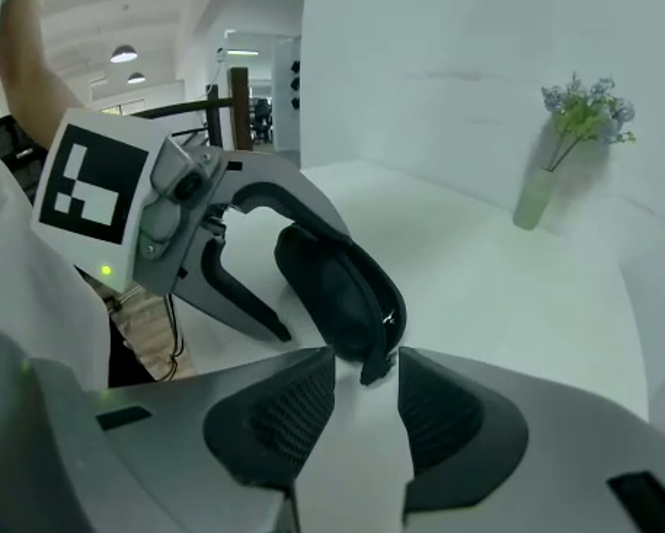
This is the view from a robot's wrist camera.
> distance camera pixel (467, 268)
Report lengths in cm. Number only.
26.1
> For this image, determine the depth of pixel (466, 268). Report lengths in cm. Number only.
26.1
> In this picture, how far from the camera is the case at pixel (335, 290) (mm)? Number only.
163
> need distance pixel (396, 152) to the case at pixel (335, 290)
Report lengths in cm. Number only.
57.1
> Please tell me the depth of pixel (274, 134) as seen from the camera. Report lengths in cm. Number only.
405.3
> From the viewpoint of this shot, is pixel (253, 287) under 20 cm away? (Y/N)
N
